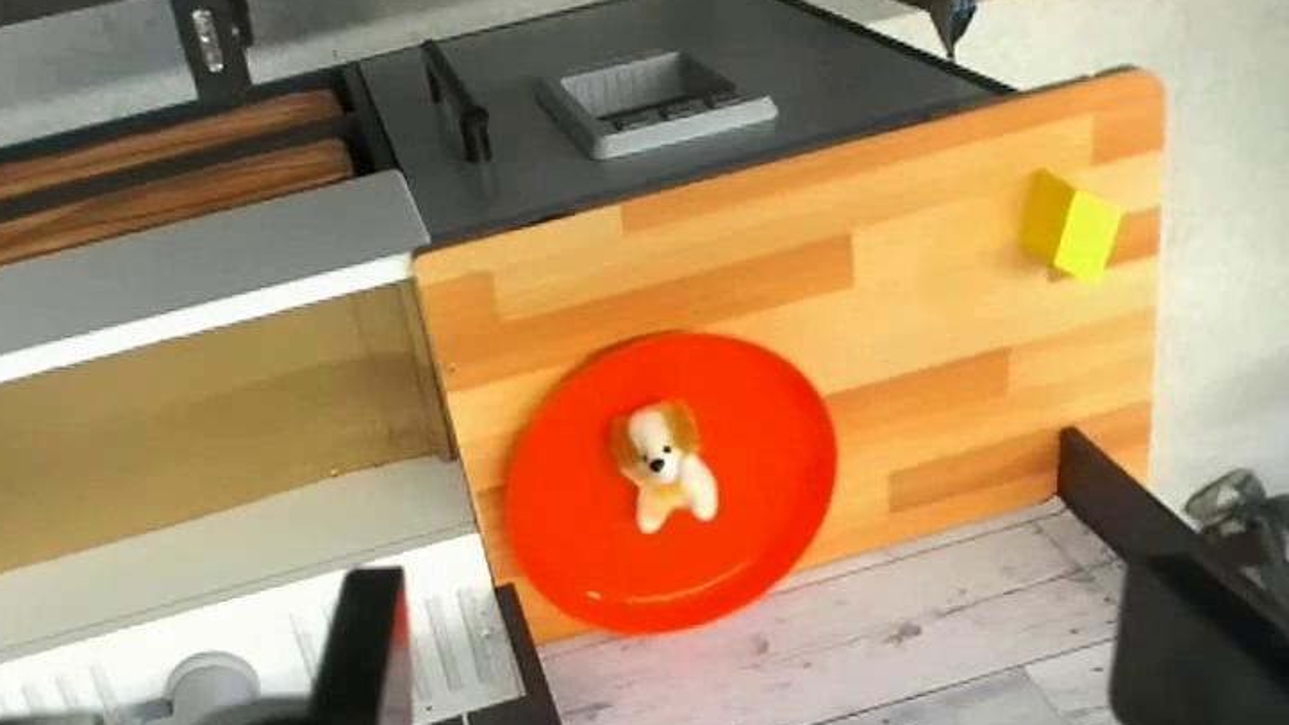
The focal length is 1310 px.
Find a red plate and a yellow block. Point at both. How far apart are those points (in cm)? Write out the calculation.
Red plate: pixel (563, 533), depth ≈ 70.9 cm
Yellow block: pixel (1072, 224), depth ≈ 66.3 cm
Difference across the image ≈ 30.2 cm
Depth difference = 70.9 - 66.3 = 4.6 cm
Total distance = √(difference across the image² + depth difference²) = √(30.2² + 4.6²) = 30.5 cm
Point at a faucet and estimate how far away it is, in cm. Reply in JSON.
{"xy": [211, 688], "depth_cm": 70.7}
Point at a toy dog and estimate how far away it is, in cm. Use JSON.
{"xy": [663, 465], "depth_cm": 67.4}
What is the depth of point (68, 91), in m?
1.06
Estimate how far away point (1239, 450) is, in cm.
141.9
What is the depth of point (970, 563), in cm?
74.1
